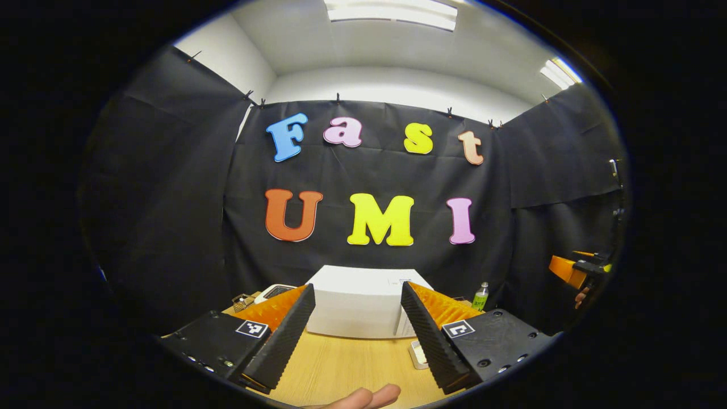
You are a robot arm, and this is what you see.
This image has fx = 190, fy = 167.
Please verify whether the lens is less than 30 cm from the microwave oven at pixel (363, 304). No
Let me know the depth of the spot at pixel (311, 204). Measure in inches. 36.8 in
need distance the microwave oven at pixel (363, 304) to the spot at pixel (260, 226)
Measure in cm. 72.1 cm
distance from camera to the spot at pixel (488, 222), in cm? 92.4 cm
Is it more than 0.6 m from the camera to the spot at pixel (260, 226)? Yes
